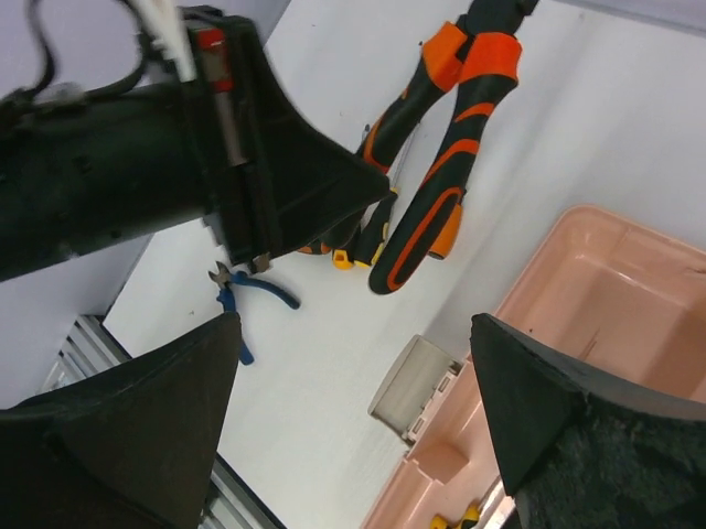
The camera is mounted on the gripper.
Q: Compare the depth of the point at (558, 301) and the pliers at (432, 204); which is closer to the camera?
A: pliers at (432, 204)
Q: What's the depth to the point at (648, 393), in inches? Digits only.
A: 3.2
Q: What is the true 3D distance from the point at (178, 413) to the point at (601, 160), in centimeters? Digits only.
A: 48.5
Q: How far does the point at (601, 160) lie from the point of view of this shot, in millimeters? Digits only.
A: 451
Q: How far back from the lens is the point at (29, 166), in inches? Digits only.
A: 5.5
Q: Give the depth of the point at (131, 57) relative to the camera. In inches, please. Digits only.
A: 23.1
